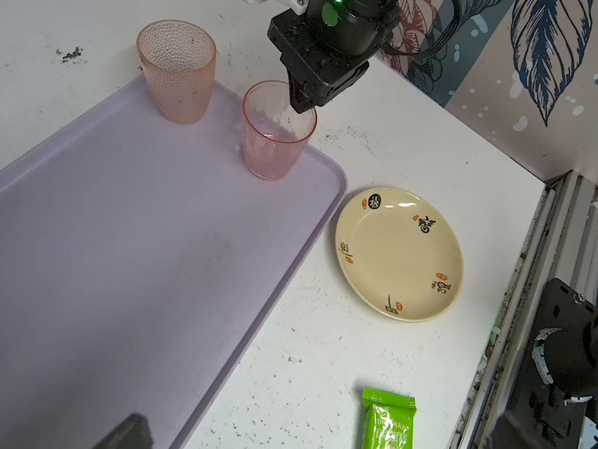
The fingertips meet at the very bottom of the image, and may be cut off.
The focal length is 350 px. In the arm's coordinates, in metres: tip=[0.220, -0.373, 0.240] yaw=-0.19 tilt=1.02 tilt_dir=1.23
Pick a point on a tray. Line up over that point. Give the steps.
Tray: at (81, 271)
Where the gripper would land: (247, 448)
Offset right in the picture ≈ -0.157 m
Offset up in the picture ≈ 0.126 m
Picture right, in the arm's axes = (cos(yaw), sin(yaw)) = (cos(-0.19), sin(-0.19)) = (0.982, -0.189)
Picture up, in the arm's axes = (-sin(yaw), cos(yaw)) = (0.189, 0.982)
Move = offset right · picture right + offset up · picture up = -0.157 · (0.982, -0.189) + 0.126 · (0.189, 0.982) = (-0.130, 0.153) m
New position = tip + move = (0.220, -0.373) + (-0.130, 0.153) = (0.090, -0.220) m
Length of the move = √((-0.130)² + 0.153²) = 0.201 m
Already lined up (within 0.02 m)? 0.201 ≥ 0.02, so no
